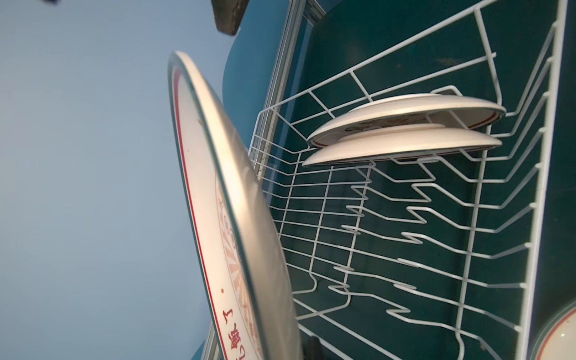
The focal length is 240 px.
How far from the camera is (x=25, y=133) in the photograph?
0.358 m

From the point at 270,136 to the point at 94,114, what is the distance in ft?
0.993

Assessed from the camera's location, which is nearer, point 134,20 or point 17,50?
point 17,50

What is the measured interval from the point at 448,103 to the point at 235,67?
0.495m

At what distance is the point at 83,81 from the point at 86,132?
7.3 cm

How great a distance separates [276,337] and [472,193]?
302 millimetres

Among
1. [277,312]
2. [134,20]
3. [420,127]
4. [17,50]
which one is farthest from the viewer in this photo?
[134,20]

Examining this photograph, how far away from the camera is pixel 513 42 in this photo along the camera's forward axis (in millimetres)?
307

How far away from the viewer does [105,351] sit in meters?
0.386

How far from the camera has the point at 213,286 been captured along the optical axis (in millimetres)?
181

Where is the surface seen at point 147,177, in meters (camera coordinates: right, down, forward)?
(-0.253, -0.001, 0.446)

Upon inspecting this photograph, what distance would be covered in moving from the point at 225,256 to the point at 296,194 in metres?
0.342

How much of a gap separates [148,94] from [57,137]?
5.78 inches

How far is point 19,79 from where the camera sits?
14.22 inches

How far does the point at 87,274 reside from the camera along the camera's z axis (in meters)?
0.382

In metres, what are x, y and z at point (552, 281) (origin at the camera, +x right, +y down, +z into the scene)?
(0.241, 0.086, 0.200)

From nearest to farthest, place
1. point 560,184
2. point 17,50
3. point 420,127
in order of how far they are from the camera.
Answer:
point 420,127, point 560,184, point 17,50

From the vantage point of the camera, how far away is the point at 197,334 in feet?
1.566

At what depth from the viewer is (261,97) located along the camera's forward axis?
0.614 metres

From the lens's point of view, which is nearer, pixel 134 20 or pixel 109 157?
pixel 109 157

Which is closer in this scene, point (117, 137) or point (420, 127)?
point (420, 127)

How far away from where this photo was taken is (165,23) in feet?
1.602

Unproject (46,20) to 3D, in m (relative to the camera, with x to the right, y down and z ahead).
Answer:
(-0.344, -0.211, 0.386)
